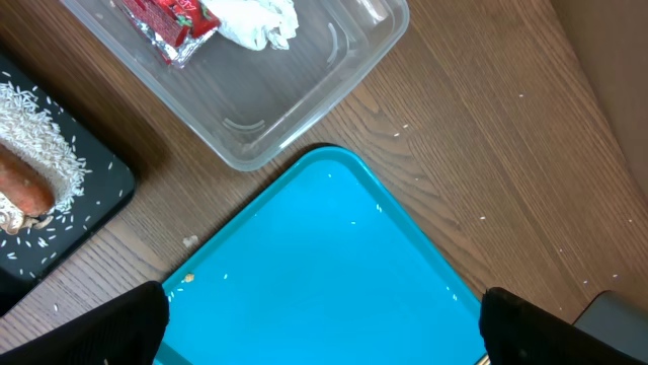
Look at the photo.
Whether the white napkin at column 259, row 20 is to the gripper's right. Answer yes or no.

No.

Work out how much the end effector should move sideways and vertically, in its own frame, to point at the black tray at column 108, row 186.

Left by 0.198 m and down by 0.061 m.

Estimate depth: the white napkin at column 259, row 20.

0.278 m.

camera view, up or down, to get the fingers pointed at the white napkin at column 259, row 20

Up.

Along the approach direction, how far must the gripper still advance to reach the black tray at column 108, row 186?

0.197 m.

